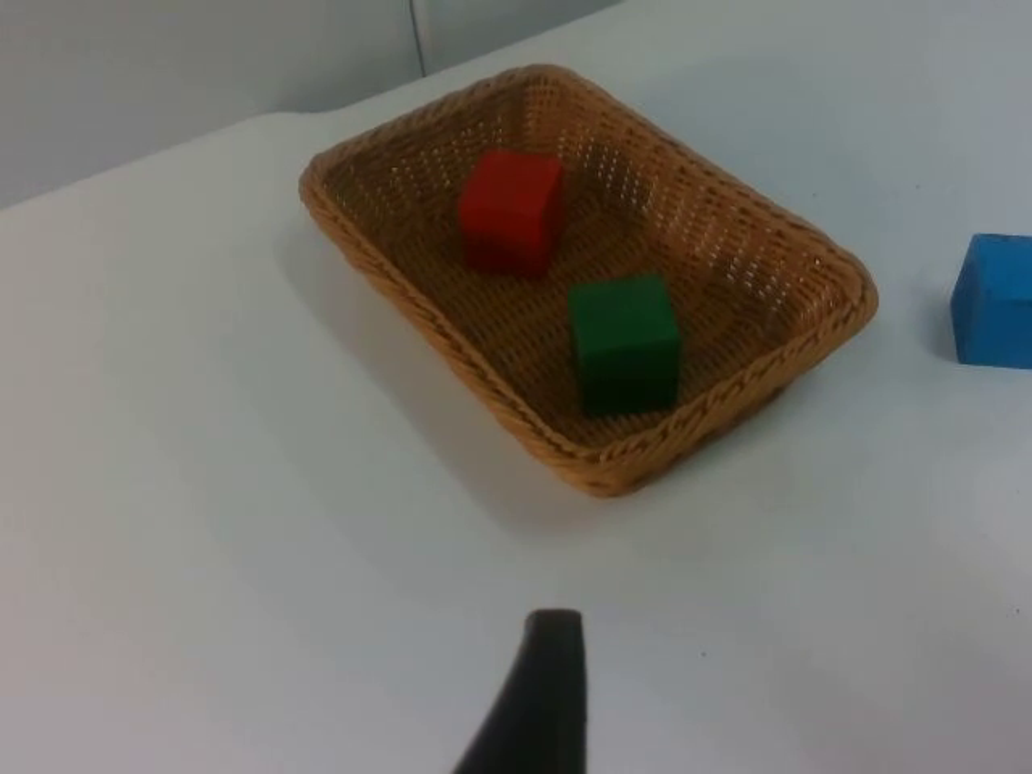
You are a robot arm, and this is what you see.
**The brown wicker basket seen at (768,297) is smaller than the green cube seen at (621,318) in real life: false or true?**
false

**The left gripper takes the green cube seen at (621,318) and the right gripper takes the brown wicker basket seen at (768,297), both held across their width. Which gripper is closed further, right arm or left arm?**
left arm

